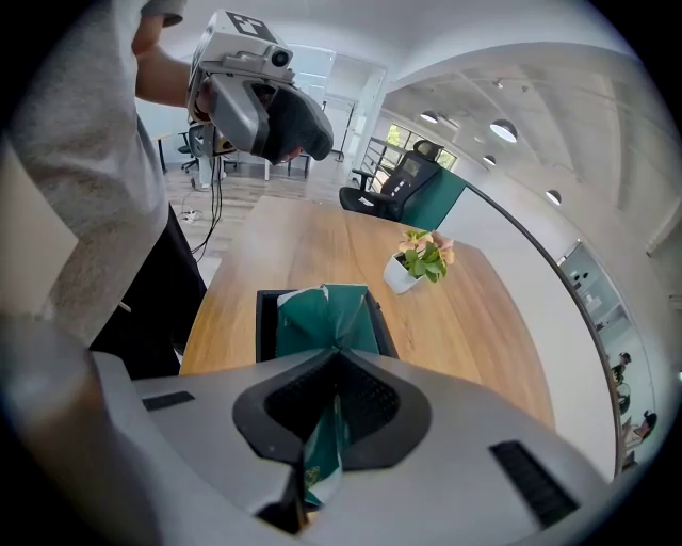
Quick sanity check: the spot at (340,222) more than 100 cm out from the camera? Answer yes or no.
no

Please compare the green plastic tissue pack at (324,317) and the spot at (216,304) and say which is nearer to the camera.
That would be the green plastic tissue pack at (324,317).

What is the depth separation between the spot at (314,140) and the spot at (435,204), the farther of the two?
Something like 93.8 cm.

